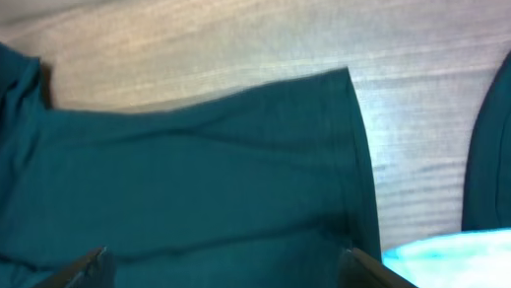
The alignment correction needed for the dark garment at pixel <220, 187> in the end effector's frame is 0.7 cm left and 11.8 cm down.
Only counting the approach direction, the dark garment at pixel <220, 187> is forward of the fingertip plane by 23.5 cm.
